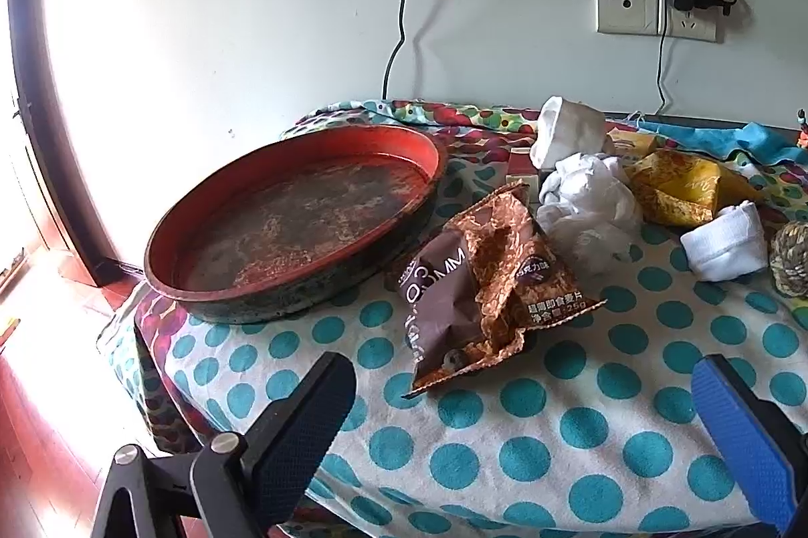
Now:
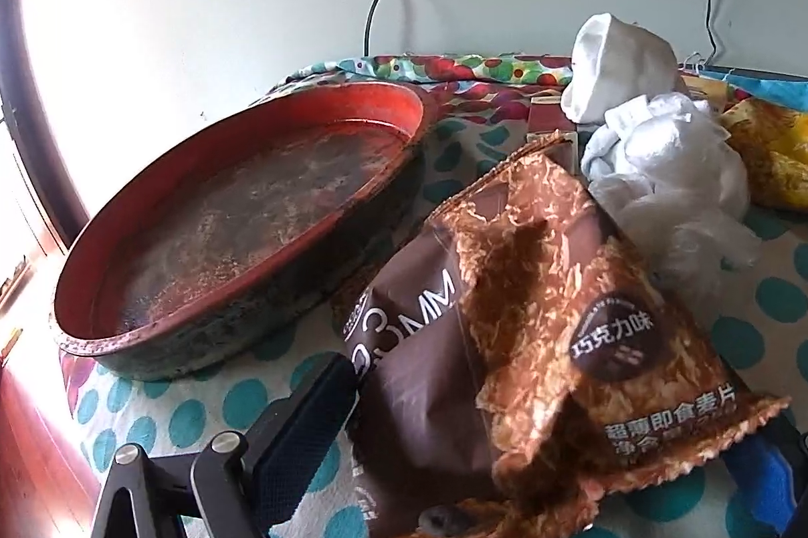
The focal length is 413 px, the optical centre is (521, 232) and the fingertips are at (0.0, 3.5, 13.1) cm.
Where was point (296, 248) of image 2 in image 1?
[370, 238]
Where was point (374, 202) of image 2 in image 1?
[413, 215]
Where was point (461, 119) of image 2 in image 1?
[462, 160]
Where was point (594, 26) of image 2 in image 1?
[552, 105]
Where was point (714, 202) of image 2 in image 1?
[608, 219]
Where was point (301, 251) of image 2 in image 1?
[371, 242]
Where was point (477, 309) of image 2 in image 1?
[476, 262]
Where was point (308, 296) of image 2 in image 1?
[368, 269]
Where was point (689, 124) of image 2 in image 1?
[593, 176]
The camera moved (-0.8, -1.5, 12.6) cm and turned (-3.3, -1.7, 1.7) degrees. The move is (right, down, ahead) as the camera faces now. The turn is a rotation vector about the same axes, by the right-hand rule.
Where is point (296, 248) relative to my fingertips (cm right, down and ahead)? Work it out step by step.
Match in image 1: (370, 238)
Lens distortion: too large to triangulate
Estimated depth ≈ 13.9 cm
Right of the camera ≈ -8.5 cm
Down from the camera ≈ 0.6 cm
Offset = (right, down, depth) − fingertips = (-8.5, 0.6, 13.9) − (0.0, 3.5, 13.1) = (-8.5, -2.9, 0.8) cm
Is that point where the fingertips would close? no
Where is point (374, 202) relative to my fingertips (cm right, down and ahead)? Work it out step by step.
Match in image 1: (413, 215)
Lens distortion: small
Corrected for the turn = (413, 215) rotated by (3.3, 1.7, -1.7) degrees = (425, 194)
Parallax in x = 425 − 374 = 51 px
Pixels from centre = 425 − 521 = -96 px
Depth = (focal length × move right − pixels from centre × move ahead) / parallax = (413 × (-0.8) − (-96) × 12.6) / 51 = (-330.4 − (-1209.6)) / 51 = 879.2 / 51 = 17.2 cm
Right of the camera ≈ -6.5 cm
Down from the camera ≈ -1.3 cm
Offset = (right, down, depth) − fingertips = (-6.5, -1.3, 17.2) − (0.0, 3.5, 13.1) = (-6.5, -4.8, 4.1) cm
Is that point where the fingertips would close? no
